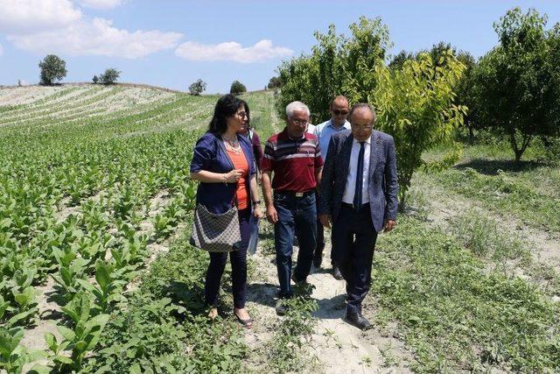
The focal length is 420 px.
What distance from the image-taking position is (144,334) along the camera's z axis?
11.1 feet

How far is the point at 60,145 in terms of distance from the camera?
1812 centimetres

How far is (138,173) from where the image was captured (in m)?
11.5

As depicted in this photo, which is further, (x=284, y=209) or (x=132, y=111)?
(x=132, y=111)

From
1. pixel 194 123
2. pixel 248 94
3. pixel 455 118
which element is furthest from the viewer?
pixel 248 94

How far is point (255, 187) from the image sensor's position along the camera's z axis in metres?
4.12

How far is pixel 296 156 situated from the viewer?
4.32 meters

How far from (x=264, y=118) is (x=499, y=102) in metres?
22.1

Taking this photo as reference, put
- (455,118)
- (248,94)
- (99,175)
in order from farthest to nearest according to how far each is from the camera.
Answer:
(248,94) > (99,175) > (455,118)

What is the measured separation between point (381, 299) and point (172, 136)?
57.8 ft

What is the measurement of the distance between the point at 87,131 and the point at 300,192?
87.2ft

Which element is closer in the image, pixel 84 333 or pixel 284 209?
pixel 84 333

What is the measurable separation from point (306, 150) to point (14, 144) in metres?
20.5

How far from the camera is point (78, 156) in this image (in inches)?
557

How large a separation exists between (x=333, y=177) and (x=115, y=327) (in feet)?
7.93

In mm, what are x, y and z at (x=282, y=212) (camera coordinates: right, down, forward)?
(22, 260, 4352)

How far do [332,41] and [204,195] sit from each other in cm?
1162

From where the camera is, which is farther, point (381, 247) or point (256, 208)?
point (381, 247)

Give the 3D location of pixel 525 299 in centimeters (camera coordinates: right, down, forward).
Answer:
(258, 118, 447)

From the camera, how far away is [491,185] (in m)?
10.2

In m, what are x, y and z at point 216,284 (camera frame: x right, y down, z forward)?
(-0.61, 0.93, 4.09)

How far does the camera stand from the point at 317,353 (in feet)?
12.3

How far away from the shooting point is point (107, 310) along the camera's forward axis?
163 inches
